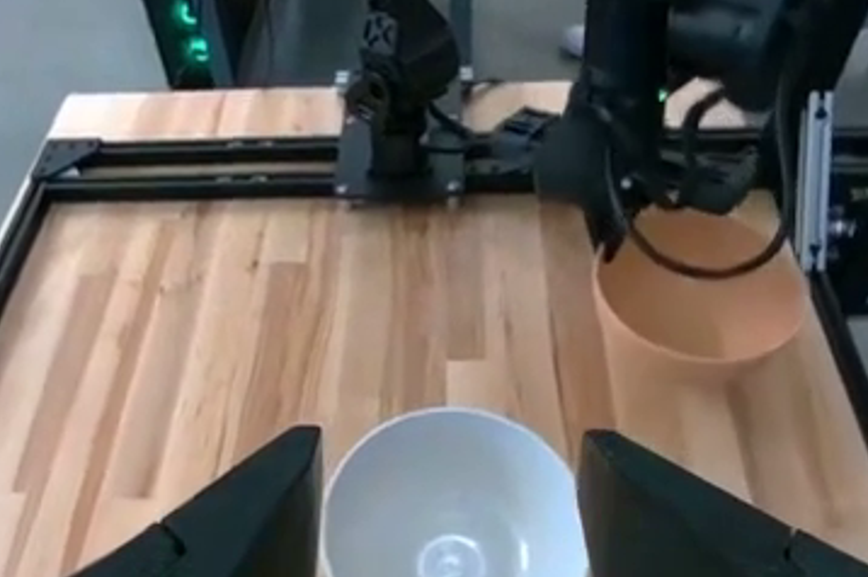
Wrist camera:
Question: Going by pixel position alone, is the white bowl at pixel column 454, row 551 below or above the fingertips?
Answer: Below

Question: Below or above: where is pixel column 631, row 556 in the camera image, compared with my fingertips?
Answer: Below

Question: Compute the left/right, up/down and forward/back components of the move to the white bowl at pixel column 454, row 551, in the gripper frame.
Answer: Right 27mm, down 241mm, forward 317mm

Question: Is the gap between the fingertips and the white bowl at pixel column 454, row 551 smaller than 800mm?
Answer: Yes

